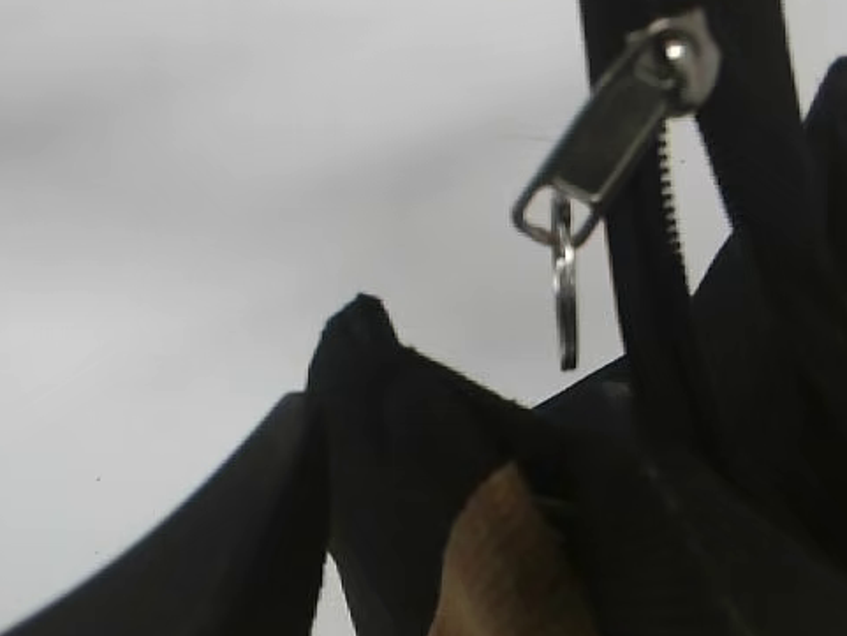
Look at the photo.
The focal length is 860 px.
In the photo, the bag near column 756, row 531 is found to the right of the gripper.
